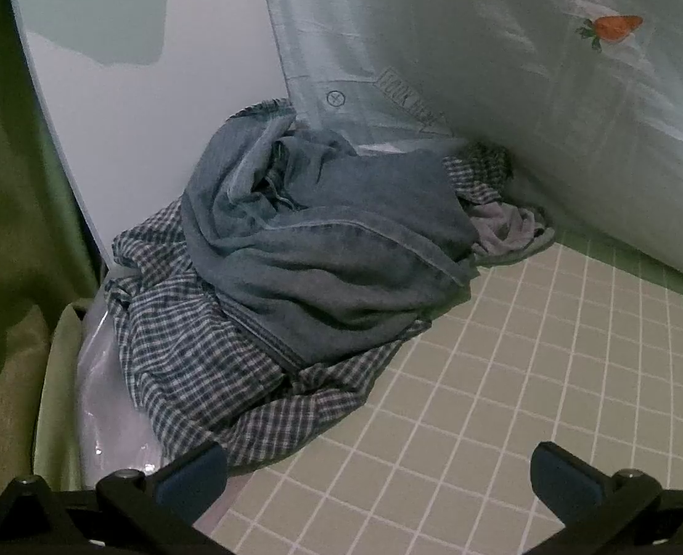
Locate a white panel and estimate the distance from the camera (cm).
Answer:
(133, 74), 48.0 cm

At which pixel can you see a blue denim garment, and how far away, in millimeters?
(330, 253), 463 millimeters

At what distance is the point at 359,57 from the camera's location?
2.058 ft

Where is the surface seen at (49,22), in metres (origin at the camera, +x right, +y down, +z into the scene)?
(-0.317, -0.284, 0.366)

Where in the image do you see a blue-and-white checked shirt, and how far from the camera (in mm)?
(219, 376), 396 mm

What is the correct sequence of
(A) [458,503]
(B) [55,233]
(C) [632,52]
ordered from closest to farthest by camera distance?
(A) [458,503] → (C) [632,52] → (B) [55,233]

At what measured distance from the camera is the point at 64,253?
0.482 m

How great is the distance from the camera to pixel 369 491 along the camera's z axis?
13.08 inches

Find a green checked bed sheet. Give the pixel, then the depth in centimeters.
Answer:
[534, 382], 40.1 centimeters

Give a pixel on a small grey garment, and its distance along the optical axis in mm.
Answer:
(509, 228), 575 mm

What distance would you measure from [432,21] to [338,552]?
574 millimetres

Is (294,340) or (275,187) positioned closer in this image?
(294,340)

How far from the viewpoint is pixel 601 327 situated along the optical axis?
452mm

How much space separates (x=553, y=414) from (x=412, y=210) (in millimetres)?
268

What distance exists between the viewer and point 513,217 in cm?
58.4

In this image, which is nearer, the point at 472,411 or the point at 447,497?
the point at 447,497

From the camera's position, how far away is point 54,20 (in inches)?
14.55

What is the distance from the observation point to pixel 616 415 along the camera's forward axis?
35.7 cm

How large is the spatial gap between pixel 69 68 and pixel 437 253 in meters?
0.458

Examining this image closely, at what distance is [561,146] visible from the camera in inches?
19.87

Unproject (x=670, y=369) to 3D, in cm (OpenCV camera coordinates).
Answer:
(34.6, 8.7, 39.0)

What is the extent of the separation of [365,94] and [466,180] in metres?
0.207
